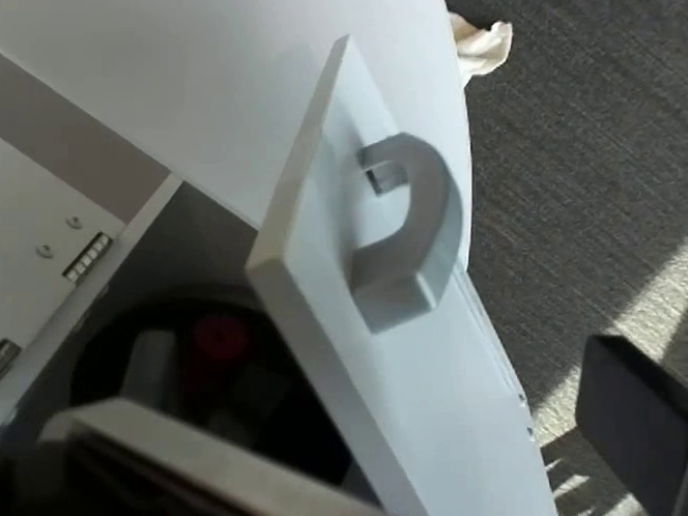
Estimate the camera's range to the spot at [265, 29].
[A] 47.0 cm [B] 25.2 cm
[A]

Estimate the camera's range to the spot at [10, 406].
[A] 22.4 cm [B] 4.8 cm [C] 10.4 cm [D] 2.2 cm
[A]

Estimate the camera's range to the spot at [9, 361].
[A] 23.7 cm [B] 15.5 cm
[A]

